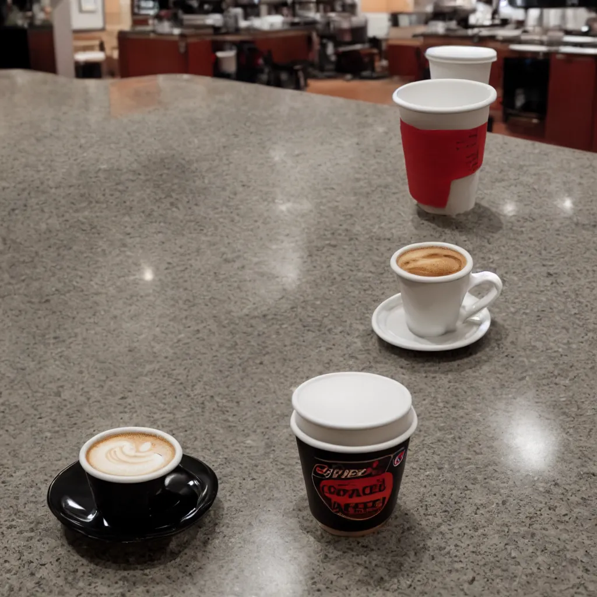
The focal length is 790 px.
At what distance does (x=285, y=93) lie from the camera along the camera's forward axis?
94.2 inches

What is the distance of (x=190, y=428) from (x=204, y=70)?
527 centimetres

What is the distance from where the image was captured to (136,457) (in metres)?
0.71

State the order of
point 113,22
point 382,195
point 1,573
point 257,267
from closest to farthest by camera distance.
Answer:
1. point 1,573
2. point 257,267
3. point 382,195
4. point 113,22

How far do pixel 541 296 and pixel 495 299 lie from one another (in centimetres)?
17

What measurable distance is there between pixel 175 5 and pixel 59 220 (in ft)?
16.9

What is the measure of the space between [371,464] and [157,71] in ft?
18.4

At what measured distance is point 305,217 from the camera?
1.48 meters

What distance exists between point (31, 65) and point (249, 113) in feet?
8.25

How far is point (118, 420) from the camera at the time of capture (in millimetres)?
934

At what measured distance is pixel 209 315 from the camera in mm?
1175

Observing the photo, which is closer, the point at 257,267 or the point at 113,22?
the point at 257,267

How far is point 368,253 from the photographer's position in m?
1.33

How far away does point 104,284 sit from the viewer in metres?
1.27

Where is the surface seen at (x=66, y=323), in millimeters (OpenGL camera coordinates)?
(-344, -37, -1172)

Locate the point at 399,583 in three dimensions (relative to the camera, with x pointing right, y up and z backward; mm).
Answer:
(86, -243, -673)

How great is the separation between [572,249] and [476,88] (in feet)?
1.03

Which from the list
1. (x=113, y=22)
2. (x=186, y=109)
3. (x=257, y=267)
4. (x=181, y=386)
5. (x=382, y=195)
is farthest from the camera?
(x=113, y=22)

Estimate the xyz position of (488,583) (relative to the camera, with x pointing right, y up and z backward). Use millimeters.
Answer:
(162, -242, -671)

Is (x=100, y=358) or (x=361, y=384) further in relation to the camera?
(x=100, y=358)

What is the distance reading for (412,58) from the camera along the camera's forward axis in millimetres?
6531

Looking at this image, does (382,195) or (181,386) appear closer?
(181,386)

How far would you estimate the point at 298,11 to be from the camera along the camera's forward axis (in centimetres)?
721
